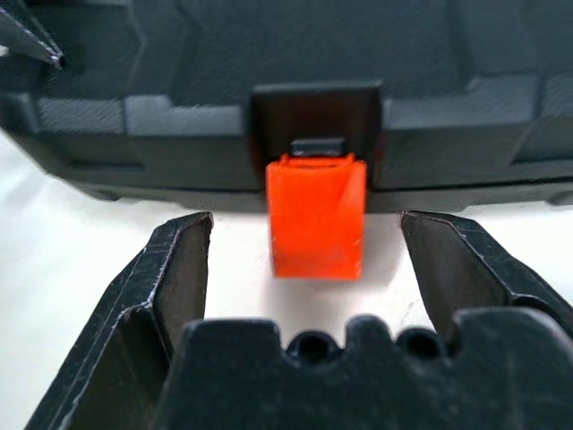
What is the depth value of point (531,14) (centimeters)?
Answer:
It's roughly 10.6 cm from the lens.
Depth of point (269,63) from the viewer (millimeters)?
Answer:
Looks like 105 mm.
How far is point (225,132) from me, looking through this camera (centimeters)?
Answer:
Approximately 10.2 cm.
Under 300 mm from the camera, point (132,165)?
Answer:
Yes
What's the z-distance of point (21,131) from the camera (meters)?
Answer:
Somewhere near 0.114 m.
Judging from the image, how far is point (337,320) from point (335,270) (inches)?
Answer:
I get 1.0 in.
